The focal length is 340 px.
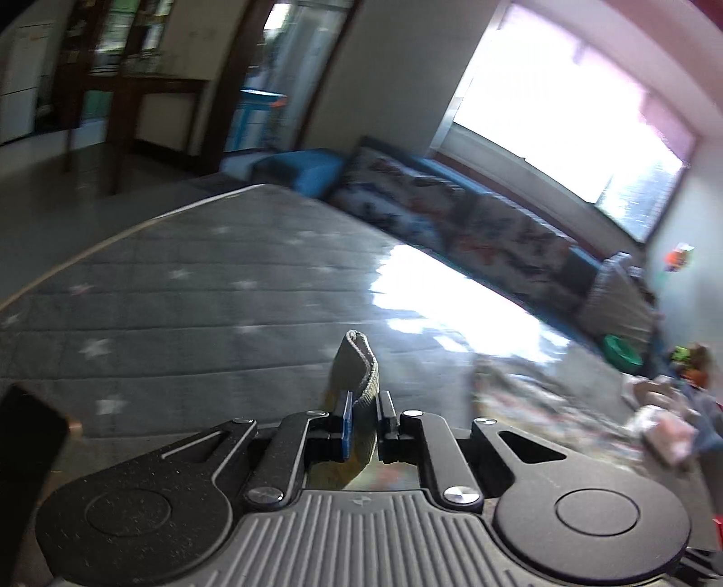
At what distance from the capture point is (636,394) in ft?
1.777

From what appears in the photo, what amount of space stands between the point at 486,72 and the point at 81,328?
9.682 feet

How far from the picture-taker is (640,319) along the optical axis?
163.8cm

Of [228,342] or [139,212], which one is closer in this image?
[228,342]

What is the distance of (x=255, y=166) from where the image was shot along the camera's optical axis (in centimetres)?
126.3

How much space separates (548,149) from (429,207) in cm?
146.6

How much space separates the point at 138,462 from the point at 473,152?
2.663 m

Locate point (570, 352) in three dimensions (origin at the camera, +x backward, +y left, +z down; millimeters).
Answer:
(-581, -416, 71)

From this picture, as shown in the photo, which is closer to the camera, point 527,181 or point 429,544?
point 429,544

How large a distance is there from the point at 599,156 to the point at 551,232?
133.9cm

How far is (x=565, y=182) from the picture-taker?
2.271 metres

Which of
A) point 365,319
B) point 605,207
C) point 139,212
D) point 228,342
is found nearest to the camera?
point 228,342

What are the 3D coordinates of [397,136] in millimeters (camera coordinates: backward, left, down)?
(-1813, -203, -1092)

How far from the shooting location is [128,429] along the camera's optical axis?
18.6cm

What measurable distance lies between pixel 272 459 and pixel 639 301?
242.8 cm

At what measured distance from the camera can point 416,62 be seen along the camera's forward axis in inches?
61.02

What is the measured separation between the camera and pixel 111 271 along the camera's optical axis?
0.953ft

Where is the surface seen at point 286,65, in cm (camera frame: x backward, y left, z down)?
(-307.6, 91.3, -299.1)

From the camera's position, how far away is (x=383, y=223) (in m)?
1.624

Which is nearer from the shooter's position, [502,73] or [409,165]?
[409,165]

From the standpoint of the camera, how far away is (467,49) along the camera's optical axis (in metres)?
1.431

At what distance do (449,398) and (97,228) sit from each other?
6.238 ft

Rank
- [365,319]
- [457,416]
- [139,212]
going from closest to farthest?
[457,416] < [365,319] < [139,212]
